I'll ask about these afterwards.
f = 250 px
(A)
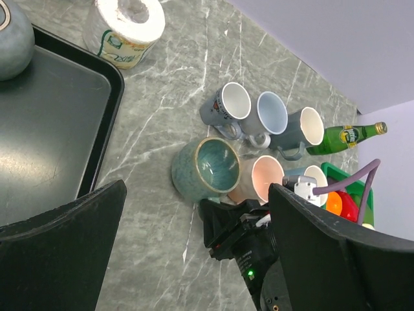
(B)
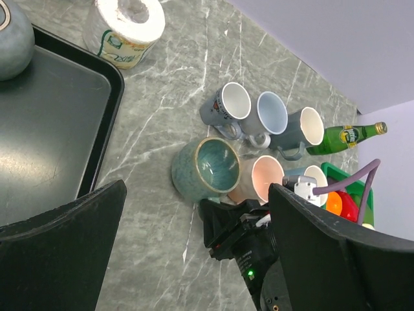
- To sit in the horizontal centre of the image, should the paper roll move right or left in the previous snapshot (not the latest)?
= right
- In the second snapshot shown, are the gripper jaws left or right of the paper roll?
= right
